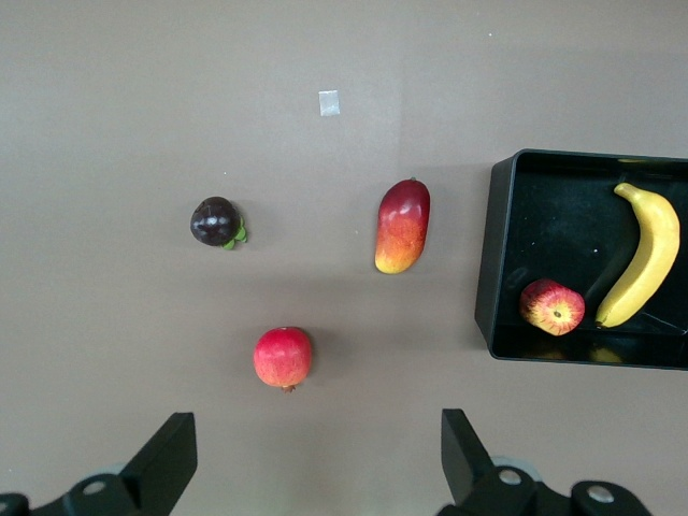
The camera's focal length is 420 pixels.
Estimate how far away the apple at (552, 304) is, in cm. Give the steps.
Actual size ≈ 5.9 cm
Edges: (540, 328), (562, 285)
Size in the image = √((562 − 540)² + (328 − 285)²) = 48 px
Distance = focal length × actual size / size in the image = 420 × 5.9 / 48 = 51.6 cm
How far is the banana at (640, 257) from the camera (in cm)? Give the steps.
Actual size ≈ 16.1 cm
Edges: (632, 315), (650, 191)
Size in the image = √((650 − 632)² + (315 − 191)²) = 125 px
Distance = focal length × actual size / size in the image = 420 × 16.1 / 125 = 54.1 cm
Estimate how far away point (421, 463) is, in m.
0.626
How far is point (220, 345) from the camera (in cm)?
59.6
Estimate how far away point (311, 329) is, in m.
0.587
